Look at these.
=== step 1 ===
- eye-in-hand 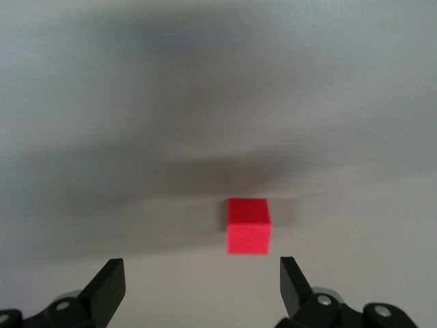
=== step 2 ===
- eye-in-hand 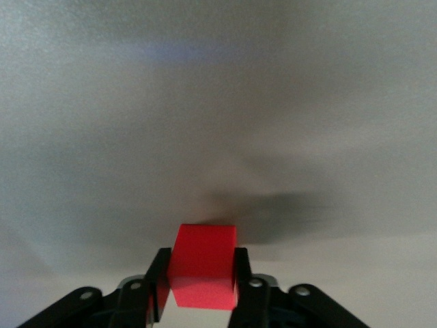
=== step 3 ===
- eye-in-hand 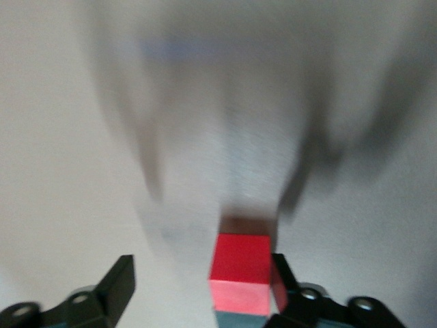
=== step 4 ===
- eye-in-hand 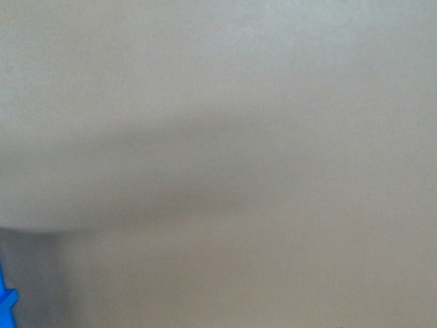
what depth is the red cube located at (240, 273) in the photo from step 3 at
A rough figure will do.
about 6 inches
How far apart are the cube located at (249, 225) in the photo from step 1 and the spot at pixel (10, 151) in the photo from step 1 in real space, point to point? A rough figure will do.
about 8 inches
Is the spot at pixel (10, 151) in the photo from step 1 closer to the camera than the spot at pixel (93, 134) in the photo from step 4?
yes
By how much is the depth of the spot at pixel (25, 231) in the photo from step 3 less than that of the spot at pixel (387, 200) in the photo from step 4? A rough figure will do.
16 inches
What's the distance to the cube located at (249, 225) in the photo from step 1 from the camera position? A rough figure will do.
about 8 inches
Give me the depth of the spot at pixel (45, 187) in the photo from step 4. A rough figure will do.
about 26 inches
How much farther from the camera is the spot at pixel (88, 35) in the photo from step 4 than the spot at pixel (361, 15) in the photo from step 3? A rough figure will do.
20 inches
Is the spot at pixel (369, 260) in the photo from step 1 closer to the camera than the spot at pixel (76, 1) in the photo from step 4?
yes
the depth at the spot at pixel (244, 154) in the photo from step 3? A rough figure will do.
about 6 inches
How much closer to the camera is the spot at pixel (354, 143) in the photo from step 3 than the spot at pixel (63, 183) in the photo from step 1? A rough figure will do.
4 inches
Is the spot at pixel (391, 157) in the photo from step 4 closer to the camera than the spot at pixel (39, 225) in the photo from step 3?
no
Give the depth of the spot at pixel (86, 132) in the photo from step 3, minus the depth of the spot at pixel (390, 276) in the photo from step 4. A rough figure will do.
-20 inches
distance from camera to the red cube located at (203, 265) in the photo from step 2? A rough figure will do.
about 6 inches
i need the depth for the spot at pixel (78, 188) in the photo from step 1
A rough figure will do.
about 9 inches
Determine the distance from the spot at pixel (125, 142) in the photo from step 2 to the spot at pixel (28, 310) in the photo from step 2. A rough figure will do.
about 11 inches
